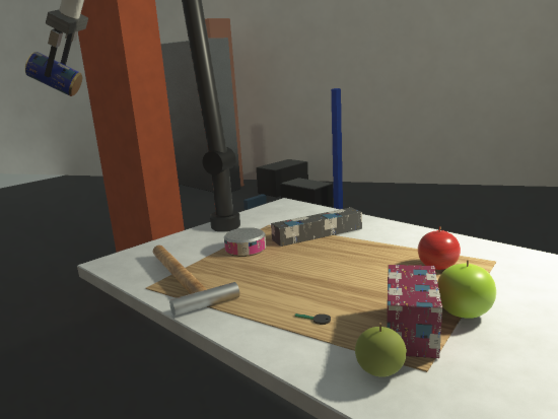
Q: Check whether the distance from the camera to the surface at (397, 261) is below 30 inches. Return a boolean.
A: False
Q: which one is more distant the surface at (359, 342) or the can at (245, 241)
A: The can at (245, 241).
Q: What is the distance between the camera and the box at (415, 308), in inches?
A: 24.2 inches.
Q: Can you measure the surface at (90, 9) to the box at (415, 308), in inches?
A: 75.4 inches.
